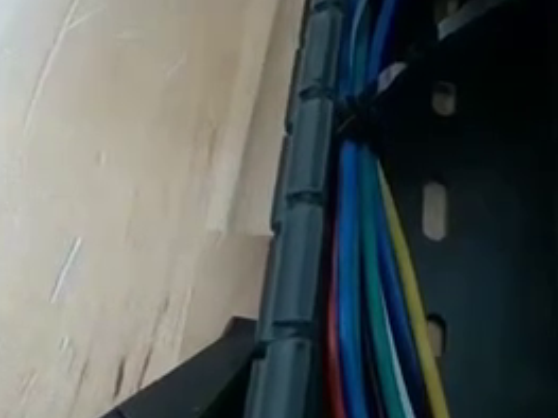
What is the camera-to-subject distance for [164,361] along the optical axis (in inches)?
4.30

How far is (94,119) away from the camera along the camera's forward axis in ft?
0.43

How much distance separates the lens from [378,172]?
0.11 metres

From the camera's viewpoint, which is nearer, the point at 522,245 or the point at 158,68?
the point at 522,245

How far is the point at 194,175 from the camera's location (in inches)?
4.93

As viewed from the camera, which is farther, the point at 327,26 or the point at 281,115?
the point at 281,115

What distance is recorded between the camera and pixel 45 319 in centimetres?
11.3

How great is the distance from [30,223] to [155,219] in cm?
2.1

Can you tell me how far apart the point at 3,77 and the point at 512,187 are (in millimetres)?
96

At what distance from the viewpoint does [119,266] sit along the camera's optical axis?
0.12 metres

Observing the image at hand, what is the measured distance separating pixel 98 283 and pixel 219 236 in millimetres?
21

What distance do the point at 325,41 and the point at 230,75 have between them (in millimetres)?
37

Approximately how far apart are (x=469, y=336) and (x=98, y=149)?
7.3cm

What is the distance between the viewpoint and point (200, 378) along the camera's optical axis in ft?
0.28

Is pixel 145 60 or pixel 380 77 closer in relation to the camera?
pixel 380 77

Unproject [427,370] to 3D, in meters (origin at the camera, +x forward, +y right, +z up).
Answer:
(0.095, 0.021, -0.023)

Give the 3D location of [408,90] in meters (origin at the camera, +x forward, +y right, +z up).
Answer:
(0.127, 0.024, 0.022)

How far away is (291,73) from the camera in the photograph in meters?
0.14

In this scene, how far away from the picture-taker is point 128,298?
0.11 metres

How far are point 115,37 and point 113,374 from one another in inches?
2.66

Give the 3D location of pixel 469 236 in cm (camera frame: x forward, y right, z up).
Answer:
(11.4, 3.3, -0.5)
